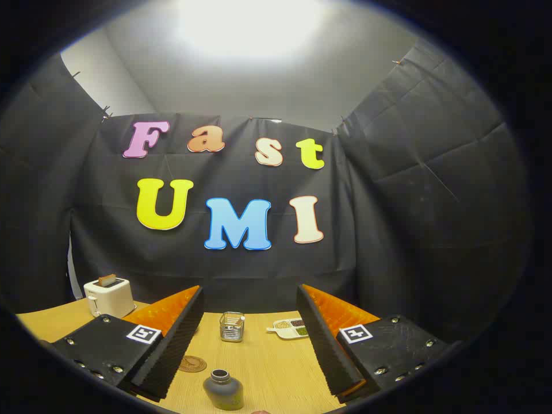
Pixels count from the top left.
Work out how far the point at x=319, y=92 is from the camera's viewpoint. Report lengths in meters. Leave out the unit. 1.741
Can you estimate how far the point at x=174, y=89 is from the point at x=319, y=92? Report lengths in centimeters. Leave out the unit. 181.2
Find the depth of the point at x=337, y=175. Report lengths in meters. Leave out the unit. 1.083
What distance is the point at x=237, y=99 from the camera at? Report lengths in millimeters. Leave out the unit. 1927
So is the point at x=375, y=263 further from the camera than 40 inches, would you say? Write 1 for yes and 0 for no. 0
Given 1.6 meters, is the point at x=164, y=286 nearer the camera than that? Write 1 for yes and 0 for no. 1
